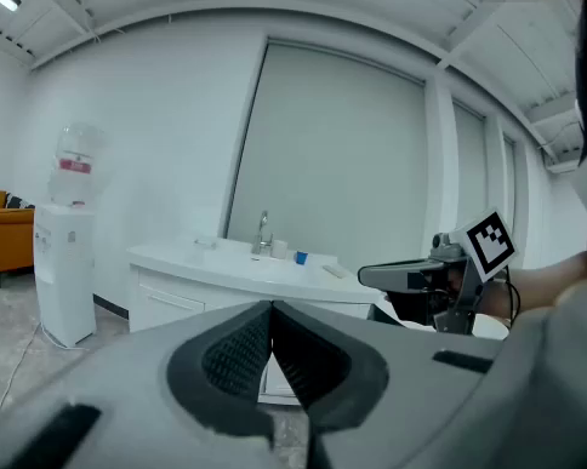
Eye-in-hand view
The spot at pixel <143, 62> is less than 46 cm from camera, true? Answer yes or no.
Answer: No
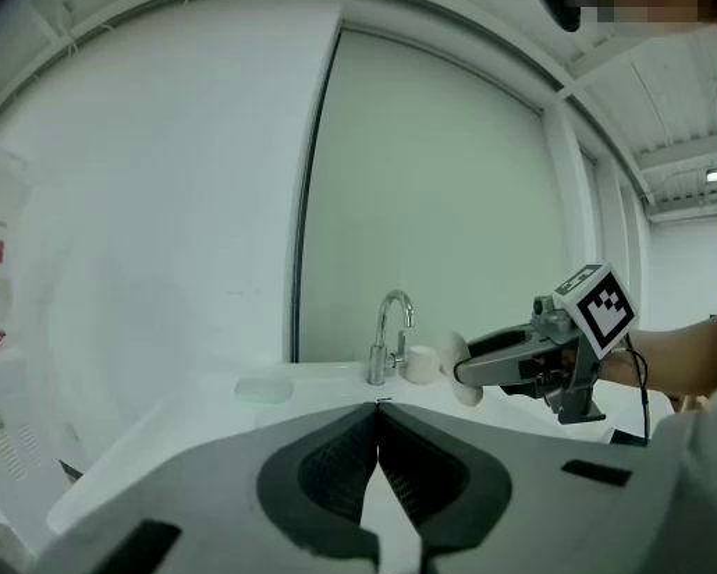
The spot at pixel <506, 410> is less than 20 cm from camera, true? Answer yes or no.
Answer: No
